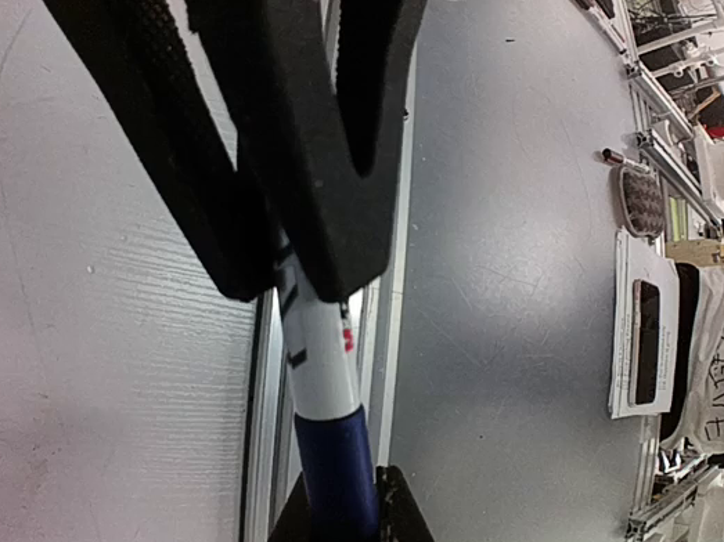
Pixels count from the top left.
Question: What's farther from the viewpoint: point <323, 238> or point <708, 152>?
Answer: point <708, 152>

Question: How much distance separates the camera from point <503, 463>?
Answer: 13.9 inches

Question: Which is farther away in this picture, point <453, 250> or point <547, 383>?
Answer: point <547, 383>

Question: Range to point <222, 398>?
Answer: 9.5 inches

